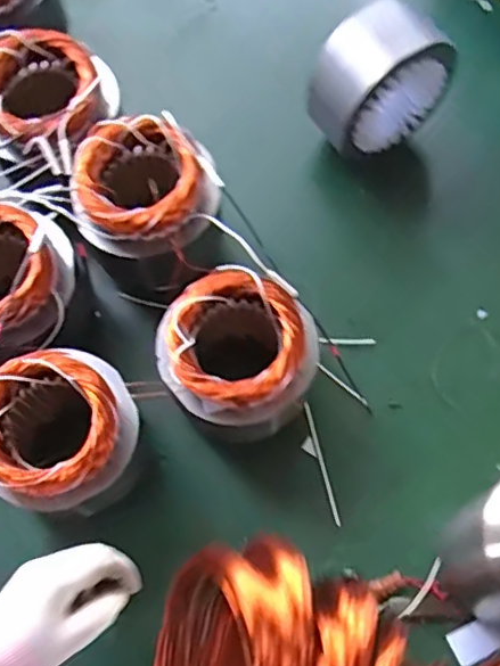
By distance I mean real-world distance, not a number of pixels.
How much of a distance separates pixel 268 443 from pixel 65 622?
0.300 m

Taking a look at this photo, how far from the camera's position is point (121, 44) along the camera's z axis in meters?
0.925

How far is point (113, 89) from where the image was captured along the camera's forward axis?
75.4 centimetres

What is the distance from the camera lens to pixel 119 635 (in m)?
0.637

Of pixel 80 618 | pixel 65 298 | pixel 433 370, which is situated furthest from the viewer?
pixel 433 370

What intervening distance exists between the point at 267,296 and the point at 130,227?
0.156 meters

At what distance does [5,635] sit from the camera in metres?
0.454

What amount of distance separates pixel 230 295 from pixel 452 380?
0.276 meters

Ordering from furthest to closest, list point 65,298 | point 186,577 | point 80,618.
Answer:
point 65,298
point 80,618
point 186,577

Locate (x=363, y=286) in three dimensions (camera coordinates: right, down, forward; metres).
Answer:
(0.131, -0.050, 0.753)

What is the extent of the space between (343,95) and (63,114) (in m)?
0.285

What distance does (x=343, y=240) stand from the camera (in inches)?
30.24

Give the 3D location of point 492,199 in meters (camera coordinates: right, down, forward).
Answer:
(0.289, -0.154, 0.798)

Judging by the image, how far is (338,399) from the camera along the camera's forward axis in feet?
2.303

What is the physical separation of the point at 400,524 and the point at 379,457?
0.076 metres

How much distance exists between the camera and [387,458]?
27.38 inches

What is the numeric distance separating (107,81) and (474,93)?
0.443 m

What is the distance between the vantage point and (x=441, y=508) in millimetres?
669

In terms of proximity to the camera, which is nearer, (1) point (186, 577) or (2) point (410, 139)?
(1) point (186, 577)

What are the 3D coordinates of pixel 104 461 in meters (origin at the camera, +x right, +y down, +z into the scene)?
(-0.130, 0.116, 0.567)

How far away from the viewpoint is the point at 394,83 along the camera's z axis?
73.4 cm

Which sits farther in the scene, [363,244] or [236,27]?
[236,27]

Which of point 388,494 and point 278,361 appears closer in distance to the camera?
point 278,361
